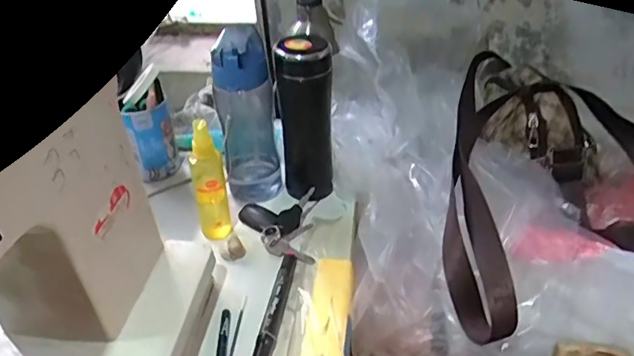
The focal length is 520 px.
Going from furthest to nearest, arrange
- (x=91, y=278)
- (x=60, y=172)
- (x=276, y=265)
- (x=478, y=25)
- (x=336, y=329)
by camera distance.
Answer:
(x=478, y=25), (x=276, y=265), (x=336, y=329), (x=91, y=278), (x=60, y=172)

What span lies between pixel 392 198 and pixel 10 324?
0.427 metres

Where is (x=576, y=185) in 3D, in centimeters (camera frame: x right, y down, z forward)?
(32.9, 1.0, 66.3)

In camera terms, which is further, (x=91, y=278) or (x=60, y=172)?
(x=91, y=278)

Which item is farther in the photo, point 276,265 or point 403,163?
point 403,163

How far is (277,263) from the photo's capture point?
0.587 metres

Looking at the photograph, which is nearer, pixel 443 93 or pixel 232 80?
pixel 232 80

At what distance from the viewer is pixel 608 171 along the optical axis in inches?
27.27

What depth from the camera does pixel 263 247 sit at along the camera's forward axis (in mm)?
628

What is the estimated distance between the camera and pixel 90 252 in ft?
1.378

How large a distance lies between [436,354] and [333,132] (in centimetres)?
30.1

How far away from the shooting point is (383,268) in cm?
55.3

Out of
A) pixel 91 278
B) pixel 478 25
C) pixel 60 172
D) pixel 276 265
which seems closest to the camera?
pixel 60 172

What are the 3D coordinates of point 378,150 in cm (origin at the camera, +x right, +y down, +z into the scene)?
(8.0, -3.5, 67.8)

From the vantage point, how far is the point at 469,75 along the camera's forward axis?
74.5 centimetres

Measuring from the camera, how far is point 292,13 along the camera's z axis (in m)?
0.764

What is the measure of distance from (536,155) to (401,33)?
241mm

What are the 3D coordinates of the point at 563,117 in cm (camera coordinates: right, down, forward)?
(29.6, -7.3, 62.8)

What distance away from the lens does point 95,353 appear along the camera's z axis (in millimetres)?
456

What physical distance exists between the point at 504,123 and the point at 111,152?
48.2 centimetres

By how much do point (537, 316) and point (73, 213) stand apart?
0.480 metres

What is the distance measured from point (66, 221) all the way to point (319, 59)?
1.065 ft

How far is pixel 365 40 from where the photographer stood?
2.185 feet
